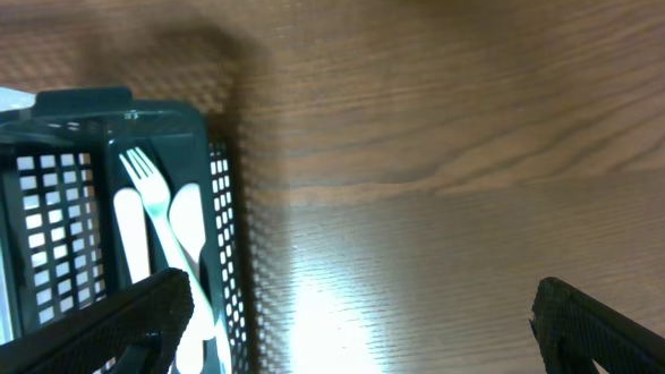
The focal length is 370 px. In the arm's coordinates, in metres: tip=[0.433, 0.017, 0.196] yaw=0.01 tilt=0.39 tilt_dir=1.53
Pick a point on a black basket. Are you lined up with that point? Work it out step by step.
Black basket: pixel (66, 136)
Going straight down, the gripper lands at: (354, 202)
Error right in the image ≈ -0.199 m
Error up in the image ≈ 0.051 m
Image right, in the arm's axes = (cos(yaw), sin(yaw)) = (cos(0.01), sin(0.01)) = (1.000, 0.010)
Image up, in the arm's axes = (-sin(yaw), cos(yaw)) = (-0.010, 1.000)
Move = error right * image right + error up * image up = -0.199 * (1.000, 0.010) + 0.051 * (-0.010, 1.000) = (-0.200, 0.049) m
Goal = tip + move = (0.433, 0.017) + (-0.200, 0.049) = (0.233, 0.066) m
Length of the move = sqrt((-0.200)^2 + 0.049^2) = 0.206 m
Lined up (within 0.02 m)? 0.206 >= 0.02, so no
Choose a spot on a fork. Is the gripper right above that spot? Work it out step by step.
Fork: pixel (150, 181)
Going straight down, the gripper lands at: (354, 202)
Error right in the image ≈ -0.162 m
Error up in the image ≈ 0.018 m
Image right, in the arm's axes = (cos(yaw), sin(yaw)) = (cos(0.01), sin(0.01)) = (1.000, 0.010)
Image up, in the arm's axes = (-sin(yaw), cos(yaw)) = (-0.010, 1.000)
Move = error right * image right + error up * image up = -0.162 * (1.000, 0.010) + 0.018 * (-0.010, 1.000) = (-0.162, 0.016) m
Goal = tip + move = (0.433, 0.017) + (-0.162, 0.016) = (0.271, 0.033) m
Length of the move = sqrt((-0.162)^2 + 0.016^2) = 0.163 m
Lined up (within 0.02 m)? 0.163 >= 0.02, so no
